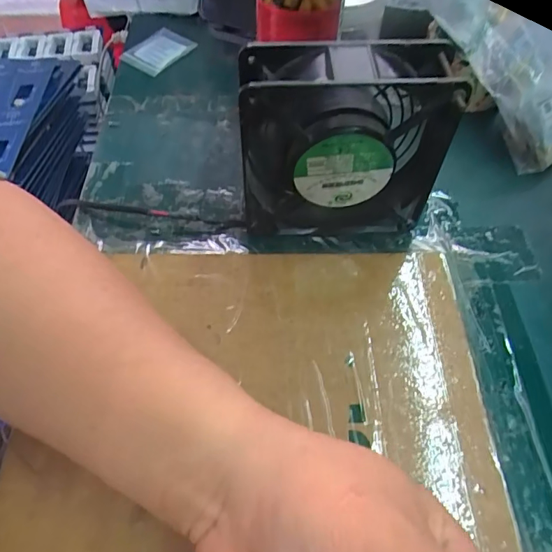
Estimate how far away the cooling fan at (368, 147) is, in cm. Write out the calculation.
Edge pixels: (238, 97), (469, 97)
True size ≈ 14.5 cm
Size in the image = 469 - 238 = 231 px
Focal length ≈ 460 px
Distance from the camera = focal length × true size / size in the image = 460 × 14.5 / 231 = 28.9 cm
